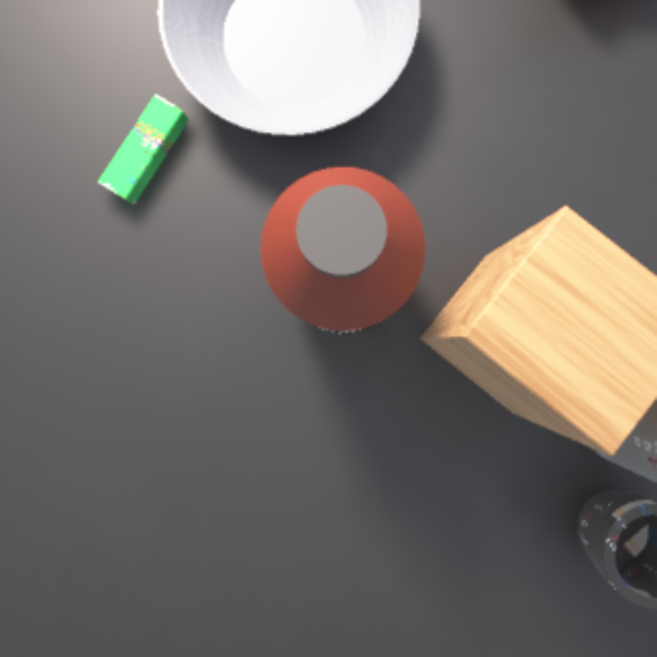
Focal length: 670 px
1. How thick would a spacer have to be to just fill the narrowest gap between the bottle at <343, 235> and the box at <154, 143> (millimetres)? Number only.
86
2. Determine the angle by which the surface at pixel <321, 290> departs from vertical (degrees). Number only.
34
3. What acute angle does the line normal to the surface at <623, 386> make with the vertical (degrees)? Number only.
0
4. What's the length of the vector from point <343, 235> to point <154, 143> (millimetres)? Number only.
180
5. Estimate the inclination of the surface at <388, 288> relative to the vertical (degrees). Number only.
34
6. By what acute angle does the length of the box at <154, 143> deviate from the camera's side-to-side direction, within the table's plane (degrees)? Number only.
58
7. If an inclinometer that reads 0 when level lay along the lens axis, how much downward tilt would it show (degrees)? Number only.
88
